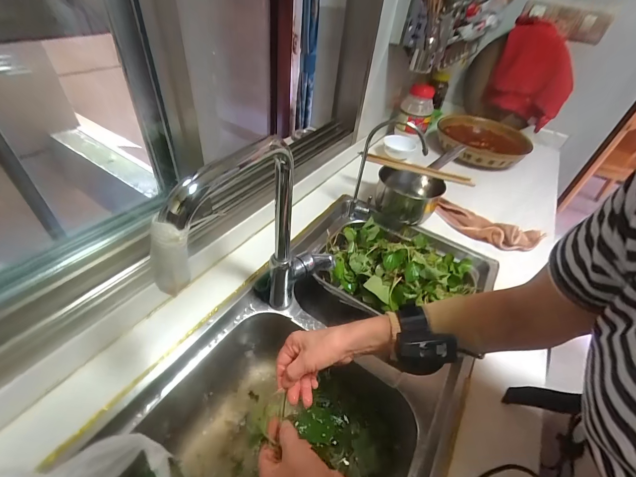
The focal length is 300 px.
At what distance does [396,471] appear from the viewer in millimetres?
473

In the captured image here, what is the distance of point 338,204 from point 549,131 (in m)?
0.98

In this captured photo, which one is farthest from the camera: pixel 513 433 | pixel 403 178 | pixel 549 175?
pixel 549 175

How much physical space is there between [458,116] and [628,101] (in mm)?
579

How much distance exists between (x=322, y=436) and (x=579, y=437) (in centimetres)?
35.8

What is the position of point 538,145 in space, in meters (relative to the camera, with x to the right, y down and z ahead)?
(0.883, -0.374, 1.197)

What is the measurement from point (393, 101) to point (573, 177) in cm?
81.6

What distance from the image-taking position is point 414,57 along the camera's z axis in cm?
83.6

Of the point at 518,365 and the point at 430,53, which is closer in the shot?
the point at 518,365

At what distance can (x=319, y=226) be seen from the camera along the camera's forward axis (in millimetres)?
733

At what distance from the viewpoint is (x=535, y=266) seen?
1288mm

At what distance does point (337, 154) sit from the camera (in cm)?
84.8

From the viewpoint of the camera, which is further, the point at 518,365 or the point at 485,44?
the point at 485,44

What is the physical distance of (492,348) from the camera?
0.39m

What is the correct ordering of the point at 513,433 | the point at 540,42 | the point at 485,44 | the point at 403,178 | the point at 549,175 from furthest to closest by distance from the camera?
the point at 549,175 > the point at 485,44 > the point at 540,42 > the point at 403,178 > the point at 513,433

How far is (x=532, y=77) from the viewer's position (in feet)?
3.51

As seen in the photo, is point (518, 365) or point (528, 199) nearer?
point (518, 365)

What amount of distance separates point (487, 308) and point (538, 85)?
109.5 centimetres

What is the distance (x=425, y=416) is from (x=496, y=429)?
0.14 m

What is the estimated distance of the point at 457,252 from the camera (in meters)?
0.71

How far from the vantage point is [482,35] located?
3.638ft

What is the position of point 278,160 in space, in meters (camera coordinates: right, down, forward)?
(-0.046, -0.089, 0.342)

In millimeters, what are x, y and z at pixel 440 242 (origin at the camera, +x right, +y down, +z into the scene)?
(294, 10, 718)
